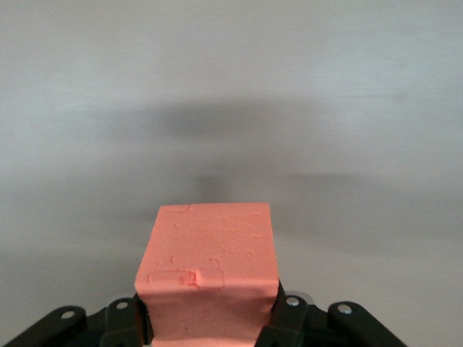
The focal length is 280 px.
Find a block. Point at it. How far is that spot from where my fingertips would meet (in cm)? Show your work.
Where the fingertips would meet: at (214, 276), depth ~ 16.4 cm
Block: at (206, 281), depth ~ 12.0 cm
Ahead = object depth - fingertip depth = 12.0 - 16.4 = -4.4 cm
Right of the fingertips ~ -0.1 cm
Down from the fingertips ~ -1.4 cm
Distance = sqrt(ahead**2 + right**2 + down**2) = sqrt((-4.4)**2 + (-0.1)**2 + (-1.4)**2) = 4.6 cm
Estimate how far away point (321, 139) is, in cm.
23.6
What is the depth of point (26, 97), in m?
0.287
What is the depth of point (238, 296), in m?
0.121
